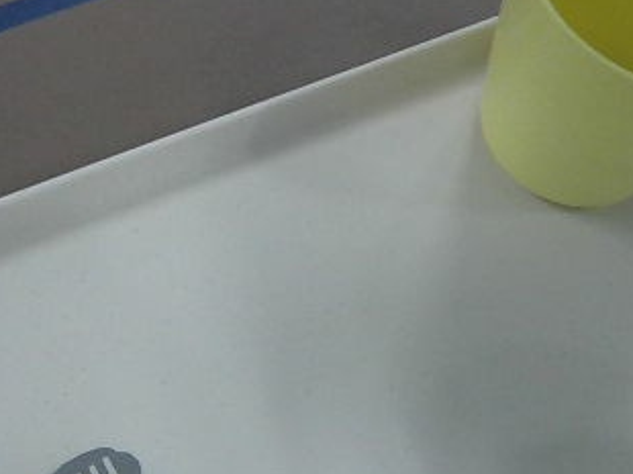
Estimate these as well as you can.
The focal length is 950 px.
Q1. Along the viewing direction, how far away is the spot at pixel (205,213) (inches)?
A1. I'd say 10.8 in.

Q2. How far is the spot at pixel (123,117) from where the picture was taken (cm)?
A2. The spot at pixel (123,117) sits about 28.6 cm away.

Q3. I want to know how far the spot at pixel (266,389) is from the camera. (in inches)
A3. Roughly 10.1 in from the viewpoint.

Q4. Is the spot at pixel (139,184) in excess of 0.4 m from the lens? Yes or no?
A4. no

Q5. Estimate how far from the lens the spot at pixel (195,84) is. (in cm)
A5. The camera is 29.2 cm from the spot at pixel (195,84).

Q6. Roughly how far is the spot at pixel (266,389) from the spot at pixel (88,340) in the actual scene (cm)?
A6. They're about 5.0 cm apart.

